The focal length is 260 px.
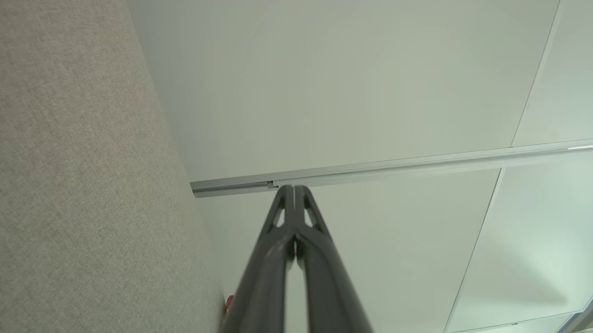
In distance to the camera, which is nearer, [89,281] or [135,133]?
[89,281]

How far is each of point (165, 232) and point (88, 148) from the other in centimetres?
14.9

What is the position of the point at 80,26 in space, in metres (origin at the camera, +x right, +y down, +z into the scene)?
(-0.174, -0.113, 0.198)

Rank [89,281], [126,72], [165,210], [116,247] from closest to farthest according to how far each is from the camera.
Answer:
[89,281] → [116,247] → [126,72] → [165,210]

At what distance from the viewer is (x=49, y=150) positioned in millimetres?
163

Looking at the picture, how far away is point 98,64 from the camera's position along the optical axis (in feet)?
0.714

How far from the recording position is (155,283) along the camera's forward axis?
0.277 meters

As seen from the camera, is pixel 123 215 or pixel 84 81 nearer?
pixel 84 81

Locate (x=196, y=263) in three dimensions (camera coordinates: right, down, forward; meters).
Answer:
(-0.160, 0.155, 0.422)

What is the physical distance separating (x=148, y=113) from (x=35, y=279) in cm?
19.8

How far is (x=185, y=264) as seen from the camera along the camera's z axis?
36.7 centimetres

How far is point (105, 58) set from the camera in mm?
227

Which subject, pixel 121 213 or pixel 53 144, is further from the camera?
pixel 121 213

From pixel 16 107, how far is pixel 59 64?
0.050 metres

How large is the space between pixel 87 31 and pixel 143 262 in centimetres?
21.5

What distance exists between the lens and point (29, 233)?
14.7 cm

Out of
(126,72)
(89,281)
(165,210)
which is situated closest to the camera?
(89,281)

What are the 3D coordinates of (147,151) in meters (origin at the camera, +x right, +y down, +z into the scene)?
(-0.166, -0.016, 0.288)

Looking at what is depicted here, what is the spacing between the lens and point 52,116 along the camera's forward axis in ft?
0.547

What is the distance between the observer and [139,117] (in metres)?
0.278

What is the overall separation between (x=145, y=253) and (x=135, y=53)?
8.54 inches

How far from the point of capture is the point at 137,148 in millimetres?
268
